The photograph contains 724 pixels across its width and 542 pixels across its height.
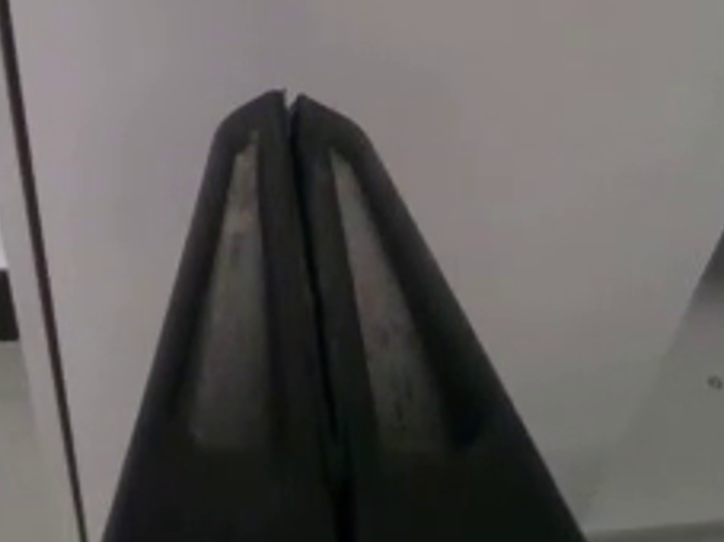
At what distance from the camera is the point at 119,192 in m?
0.295

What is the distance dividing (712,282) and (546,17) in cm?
41.9

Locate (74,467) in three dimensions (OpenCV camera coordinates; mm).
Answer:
(-108, 74, 390)

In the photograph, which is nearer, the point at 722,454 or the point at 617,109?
the point at 617,109

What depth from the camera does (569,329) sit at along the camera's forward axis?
0.402 meters

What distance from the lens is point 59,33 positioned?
0.824 ft

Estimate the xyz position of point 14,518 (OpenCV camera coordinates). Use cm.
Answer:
(-22.2, 15.7, 65.7)

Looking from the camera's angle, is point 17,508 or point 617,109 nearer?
point 617,109

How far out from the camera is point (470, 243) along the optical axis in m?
0.351

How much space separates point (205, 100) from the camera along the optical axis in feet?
0.915

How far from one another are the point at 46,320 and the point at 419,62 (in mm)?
143

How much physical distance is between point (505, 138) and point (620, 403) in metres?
0.168

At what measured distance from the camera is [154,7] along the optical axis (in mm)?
254

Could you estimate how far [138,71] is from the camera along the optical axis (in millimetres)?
266

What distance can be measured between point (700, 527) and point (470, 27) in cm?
37.2

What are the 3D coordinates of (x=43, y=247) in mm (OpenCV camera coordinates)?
(-96, -7, 304)

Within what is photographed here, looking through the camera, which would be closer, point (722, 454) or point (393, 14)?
point (393, 14)

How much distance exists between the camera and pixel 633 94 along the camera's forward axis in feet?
1.050

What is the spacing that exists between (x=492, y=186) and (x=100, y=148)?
4.87 inches

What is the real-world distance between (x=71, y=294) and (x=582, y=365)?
202mm

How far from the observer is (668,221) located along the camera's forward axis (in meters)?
0.370
